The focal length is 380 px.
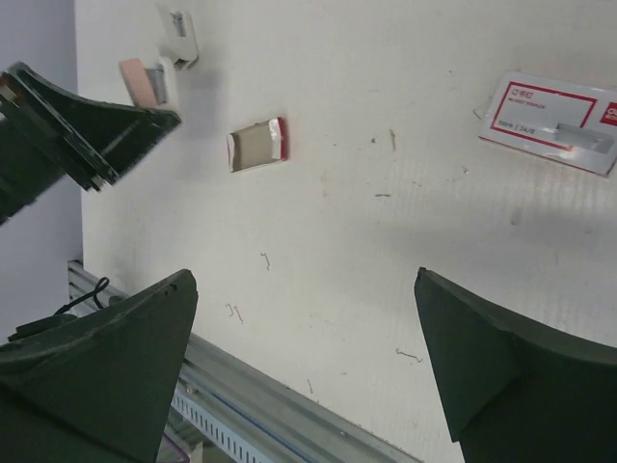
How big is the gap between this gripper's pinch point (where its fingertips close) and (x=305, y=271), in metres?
0.187

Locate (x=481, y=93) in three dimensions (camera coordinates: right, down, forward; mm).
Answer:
(106, -87, 229)

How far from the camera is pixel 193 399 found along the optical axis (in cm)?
48.0

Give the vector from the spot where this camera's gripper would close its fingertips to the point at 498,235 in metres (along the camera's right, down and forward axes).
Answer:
(0.118, -0.017, 0.080)

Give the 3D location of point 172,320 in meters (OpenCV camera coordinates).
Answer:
(-0.045, 0.028, 0.122)

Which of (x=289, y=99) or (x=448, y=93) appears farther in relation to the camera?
(x=289, y=99)

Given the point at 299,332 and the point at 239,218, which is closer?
the point at 299,332

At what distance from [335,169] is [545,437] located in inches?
9.91

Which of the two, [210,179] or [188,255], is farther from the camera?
[188,255]

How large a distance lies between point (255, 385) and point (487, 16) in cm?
37.5

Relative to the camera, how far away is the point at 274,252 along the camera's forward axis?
14.10 inches

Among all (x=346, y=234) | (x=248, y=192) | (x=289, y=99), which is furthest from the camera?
(x=248, y=192)

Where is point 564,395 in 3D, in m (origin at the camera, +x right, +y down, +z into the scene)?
(0.044, 0.028, 0.064)

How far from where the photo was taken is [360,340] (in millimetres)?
304

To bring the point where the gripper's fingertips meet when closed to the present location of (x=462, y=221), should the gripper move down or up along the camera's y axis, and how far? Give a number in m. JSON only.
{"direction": "up", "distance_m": 0.026}

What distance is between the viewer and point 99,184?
0.969 ft

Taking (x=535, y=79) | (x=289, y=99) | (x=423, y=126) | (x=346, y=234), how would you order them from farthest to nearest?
(x=289, y=99)
(x=346, y=234)
(x=423, y=126)
(x=535, y=79)

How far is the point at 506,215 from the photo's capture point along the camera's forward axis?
0.741ft

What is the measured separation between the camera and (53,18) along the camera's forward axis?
65.1 cm

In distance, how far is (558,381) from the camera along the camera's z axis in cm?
6.5

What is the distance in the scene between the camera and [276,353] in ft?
1.212

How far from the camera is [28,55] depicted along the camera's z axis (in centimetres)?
63.6

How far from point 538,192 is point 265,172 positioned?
22.7cm

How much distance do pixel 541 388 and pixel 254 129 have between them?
32.9 centimetres

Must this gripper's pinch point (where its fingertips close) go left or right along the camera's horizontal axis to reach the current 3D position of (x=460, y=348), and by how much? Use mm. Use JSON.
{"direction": "right", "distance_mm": 45}

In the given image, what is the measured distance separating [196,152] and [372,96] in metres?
0.231

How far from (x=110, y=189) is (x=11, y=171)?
327 millimetres
